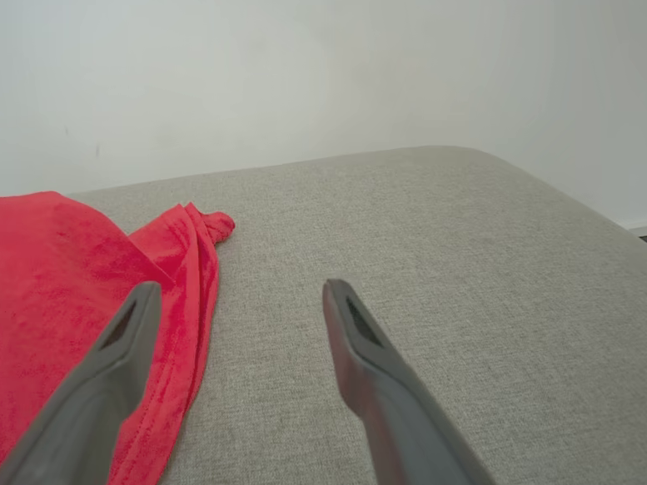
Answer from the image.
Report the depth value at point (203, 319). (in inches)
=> approximately 8.9 inches
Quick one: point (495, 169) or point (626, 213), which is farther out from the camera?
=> point (626, 213)
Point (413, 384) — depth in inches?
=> approximately 3.1 inches
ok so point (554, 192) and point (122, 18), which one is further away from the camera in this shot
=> point (122, 18)
